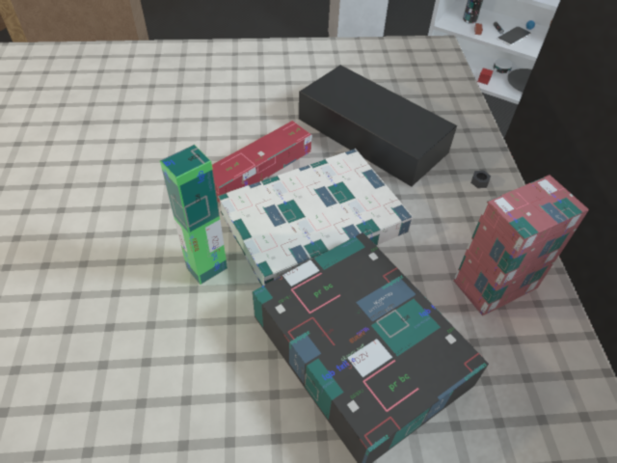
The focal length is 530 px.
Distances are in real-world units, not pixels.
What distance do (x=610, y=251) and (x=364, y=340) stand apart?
0.613m

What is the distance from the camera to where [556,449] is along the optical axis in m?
0.580

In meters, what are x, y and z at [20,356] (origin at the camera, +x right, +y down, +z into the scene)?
(-0.340, 0.148, 0.630)

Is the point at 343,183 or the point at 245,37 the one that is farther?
the point at 245,37

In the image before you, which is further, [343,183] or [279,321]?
[343,183]

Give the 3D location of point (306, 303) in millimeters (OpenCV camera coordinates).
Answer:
(-3, 83, 618)

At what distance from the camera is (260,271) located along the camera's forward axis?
67.7 cm

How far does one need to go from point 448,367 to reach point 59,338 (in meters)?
0.459

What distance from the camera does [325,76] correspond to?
90.7 centimetres

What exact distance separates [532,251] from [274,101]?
537 millimetres

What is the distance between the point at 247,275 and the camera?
28.09 inches

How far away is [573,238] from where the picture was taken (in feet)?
3.532

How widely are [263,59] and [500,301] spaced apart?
649 mm

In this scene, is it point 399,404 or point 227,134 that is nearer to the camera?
point 399,404

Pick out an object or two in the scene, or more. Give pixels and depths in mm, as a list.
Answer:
- book (311, 213): 742 mm
- nut (482, 177): 839 mm
- box (366, 345): 586 mm

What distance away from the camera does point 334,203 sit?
29.77 inches

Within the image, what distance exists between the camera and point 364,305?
0.619m

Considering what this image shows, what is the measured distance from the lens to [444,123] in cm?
83.6
